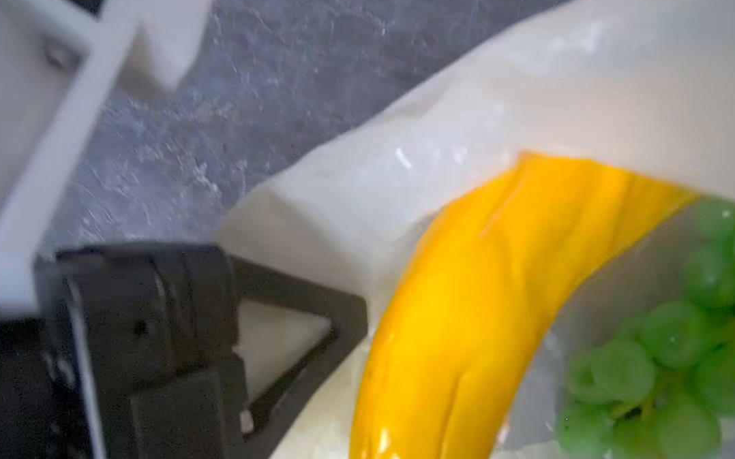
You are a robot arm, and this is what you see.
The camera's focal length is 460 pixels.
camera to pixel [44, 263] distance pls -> About 3.4 inches
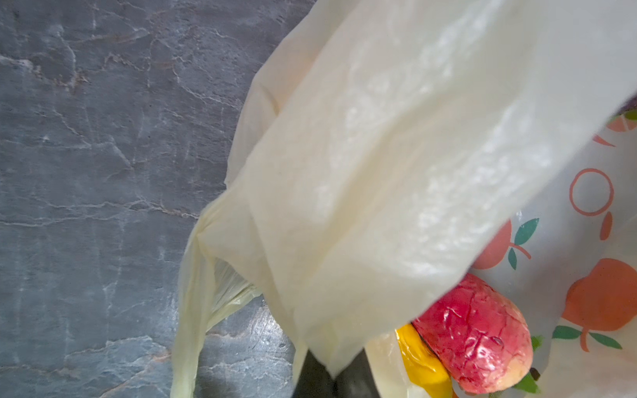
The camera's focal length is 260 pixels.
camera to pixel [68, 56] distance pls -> About 4.9 inches
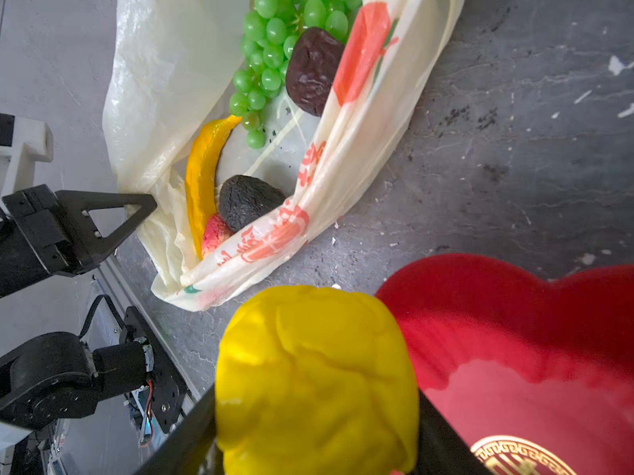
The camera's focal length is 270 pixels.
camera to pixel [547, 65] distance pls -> About 6.1 inches
